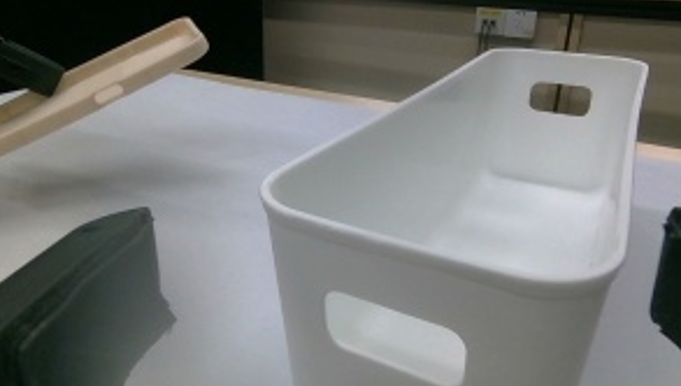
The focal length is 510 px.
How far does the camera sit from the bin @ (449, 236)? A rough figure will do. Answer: 30 cm.
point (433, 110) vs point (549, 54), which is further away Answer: Point (549, 54).
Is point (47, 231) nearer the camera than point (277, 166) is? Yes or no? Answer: Yes.
